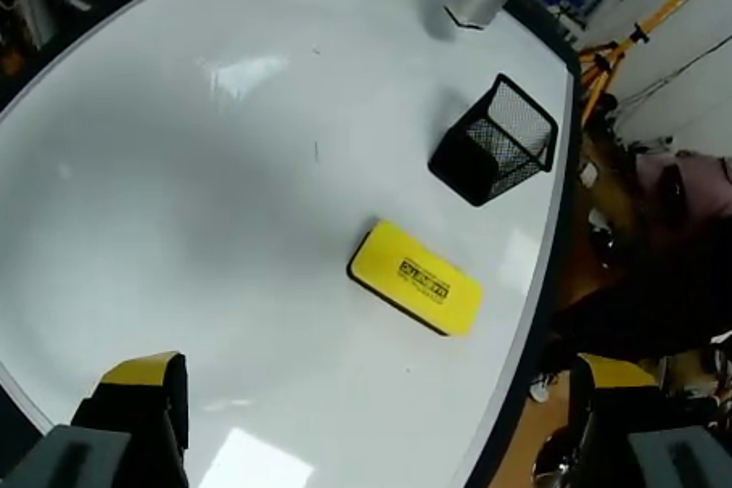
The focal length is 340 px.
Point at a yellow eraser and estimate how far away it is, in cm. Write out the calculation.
Pixel: (390, 263)
Opposite edges: (400, 309), (435, 256)
Apparent size = sqrt((435 - 400)^2 + (309 - 256)^2) = 64 px
Real size ≈ 5.1 cm
Depth = focal length * real size / apparent size = 340 * 5.1 / 64 = 27.1 cm
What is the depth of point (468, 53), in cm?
44.3
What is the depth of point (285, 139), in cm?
28.6
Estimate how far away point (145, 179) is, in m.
0.23
